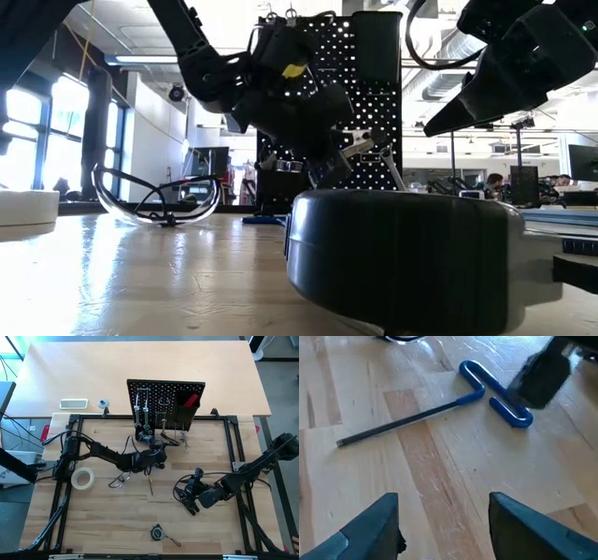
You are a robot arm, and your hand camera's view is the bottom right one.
In a straight line, how far is the blue-handled hex key at (471, 398) from the fingertips?
20.8 centimeters.
